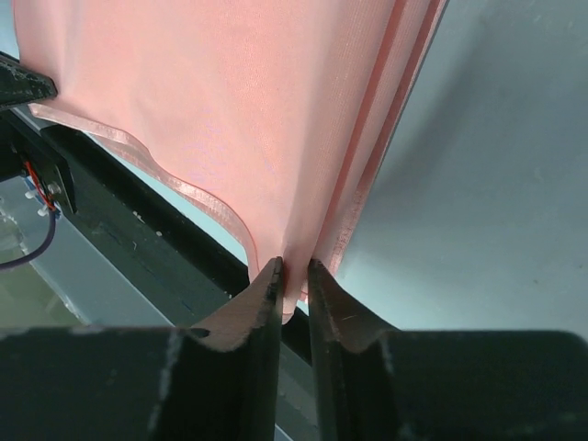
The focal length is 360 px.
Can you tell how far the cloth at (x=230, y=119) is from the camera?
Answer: ~16.5 cm
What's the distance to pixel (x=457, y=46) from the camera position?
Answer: ~9.4 cm
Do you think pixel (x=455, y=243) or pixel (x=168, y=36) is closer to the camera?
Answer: pixel (x=455, y=243)
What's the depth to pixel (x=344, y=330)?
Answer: ~7.6 cm
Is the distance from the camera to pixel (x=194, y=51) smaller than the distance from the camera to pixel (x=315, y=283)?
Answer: no
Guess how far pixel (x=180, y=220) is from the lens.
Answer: ~26.3 cm
